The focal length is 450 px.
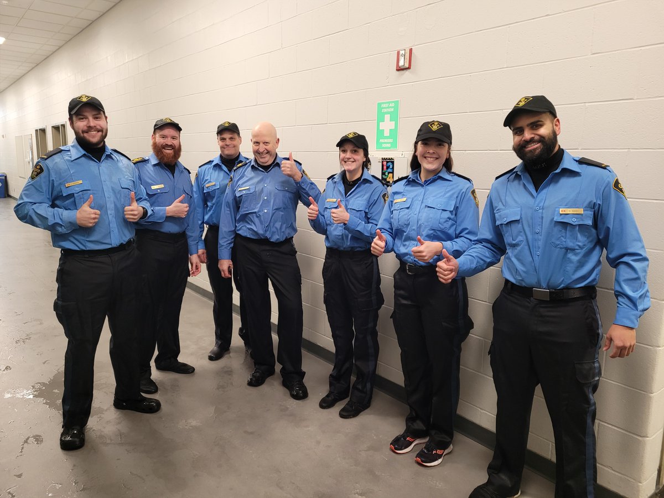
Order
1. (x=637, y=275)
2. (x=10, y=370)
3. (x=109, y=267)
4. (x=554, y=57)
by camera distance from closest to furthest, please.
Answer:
(x=637, y=275) → (x=554, y=57) → (x=109, y=267) → (x=10, y=370)

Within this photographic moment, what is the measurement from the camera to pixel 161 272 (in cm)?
311

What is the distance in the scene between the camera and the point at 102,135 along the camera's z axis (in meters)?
2.46

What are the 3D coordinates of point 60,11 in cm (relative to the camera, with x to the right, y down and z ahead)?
(-409, -358, 672)

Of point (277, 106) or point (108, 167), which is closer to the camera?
point (108, 167)

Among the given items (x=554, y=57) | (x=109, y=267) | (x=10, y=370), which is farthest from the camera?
(x=10, y=370)

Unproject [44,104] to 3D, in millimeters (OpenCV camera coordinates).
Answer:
(-6744, -3395, 10469)

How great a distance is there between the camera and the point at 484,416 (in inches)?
98.3

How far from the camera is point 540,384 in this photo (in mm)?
1870

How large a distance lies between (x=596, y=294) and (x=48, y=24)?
29.4 ft

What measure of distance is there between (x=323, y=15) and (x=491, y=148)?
1.70m

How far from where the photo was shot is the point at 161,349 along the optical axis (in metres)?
3.38

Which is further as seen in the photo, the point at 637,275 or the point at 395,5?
the point at 395,5

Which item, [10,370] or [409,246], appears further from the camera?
[10,370]

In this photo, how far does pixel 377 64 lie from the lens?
2869mm

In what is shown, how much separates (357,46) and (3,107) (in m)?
16.4

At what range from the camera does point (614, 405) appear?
6.47 feet

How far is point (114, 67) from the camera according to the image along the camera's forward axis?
658cm

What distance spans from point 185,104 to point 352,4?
2666 mm

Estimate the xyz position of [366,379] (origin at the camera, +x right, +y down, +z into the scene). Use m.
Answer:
(0.22, 0.83, 2.83)

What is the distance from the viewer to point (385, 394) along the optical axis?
3078 mm

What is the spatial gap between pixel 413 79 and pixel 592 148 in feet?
3.67

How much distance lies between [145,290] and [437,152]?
2105 millimetres
